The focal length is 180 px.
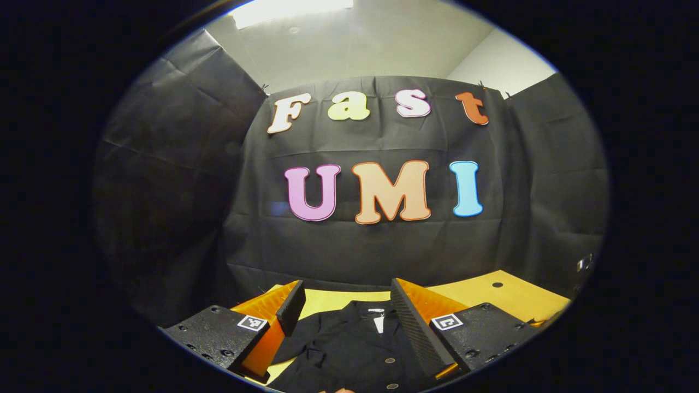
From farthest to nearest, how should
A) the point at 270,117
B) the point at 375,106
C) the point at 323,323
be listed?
the point at 270,117 > the point at 375,106 > the point at 323,323

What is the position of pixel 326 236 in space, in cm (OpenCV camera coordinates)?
(-10.2, 19.2, 75.1)

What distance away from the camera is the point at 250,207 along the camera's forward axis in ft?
2.698

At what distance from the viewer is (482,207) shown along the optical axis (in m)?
0.613

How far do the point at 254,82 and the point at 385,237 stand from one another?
123.1cm

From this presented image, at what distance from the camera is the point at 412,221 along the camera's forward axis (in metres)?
0.680

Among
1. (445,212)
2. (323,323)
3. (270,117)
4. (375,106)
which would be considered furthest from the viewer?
(270,117)

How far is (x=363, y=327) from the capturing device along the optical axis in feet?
1.135

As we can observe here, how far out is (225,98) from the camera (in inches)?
21.46

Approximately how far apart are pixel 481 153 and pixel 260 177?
1.151 meters

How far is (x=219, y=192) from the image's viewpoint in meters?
0.701

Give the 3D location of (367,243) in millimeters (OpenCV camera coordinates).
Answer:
(75, 219, 715)

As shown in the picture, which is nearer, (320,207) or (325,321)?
(325,321)

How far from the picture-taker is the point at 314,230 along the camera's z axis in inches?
30.09

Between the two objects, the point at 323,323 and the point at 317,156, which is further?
the point at 317,156

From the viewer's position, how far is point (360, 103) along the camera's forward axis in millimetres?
772

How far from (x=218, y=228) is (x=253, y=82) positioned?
98.1 cm

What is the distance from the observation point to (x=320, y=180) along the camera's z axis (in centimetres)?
78.3

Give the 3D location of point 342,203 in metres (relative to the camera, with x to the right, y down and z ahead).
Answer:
(-0.030, 0.023, 0.749)

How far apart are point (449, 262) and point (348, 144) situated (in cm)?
77.9

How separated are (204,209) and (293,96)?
0.894 meters

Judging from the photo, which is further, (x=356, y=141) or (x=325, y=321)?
(x=356, y=141)

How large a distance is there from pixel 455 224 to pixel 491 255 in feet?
1.013
